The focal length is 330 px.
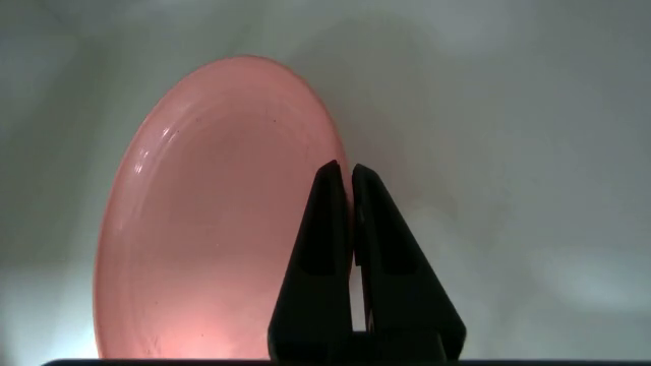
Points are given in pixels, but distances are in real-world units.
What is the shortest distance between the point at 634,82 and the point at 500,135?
0.044 m

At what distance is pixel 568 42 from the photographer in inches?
5.11

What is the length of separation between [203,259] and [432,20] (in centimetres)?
16.8

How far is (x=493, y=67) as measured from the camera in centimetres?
13.9

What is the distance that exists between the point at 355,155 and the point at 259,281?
0.073 metres

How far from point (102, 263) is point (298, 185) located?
0.413ft

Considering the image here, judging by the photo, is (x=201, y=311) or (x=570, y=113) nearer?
(x=570, y=113)

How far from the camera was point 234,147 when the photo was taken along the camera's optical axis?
0.532ft

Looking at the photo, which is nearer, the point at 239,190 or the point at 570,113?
the point at 570,113

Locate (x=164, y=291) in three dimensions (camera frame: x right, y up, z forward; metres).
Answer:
(-0.085, -0.055, 0.173)

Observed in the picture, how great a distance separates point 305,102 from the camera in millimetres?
131

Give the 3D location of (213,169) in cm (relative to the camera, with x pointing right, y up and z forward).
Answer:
(-5.8, 0.8, 16.9)

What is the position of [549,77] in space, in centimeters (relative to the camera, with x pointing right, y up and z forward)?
(8.6, 4.1, 12.7)

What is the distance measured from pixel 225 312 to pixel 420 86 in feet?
0.459

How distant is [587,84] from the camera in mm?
119

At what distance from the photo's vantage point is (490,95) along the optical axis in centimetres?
13.5

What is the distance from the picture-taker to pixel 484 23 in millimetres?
152

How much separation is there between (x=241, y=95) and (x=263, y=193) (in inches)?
1.86

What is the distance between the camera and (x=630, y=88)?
11.3cm

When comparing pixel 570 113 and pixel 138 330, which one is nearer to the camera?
pixel 570 113

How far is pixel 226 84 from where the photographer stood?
15.7 centimetres
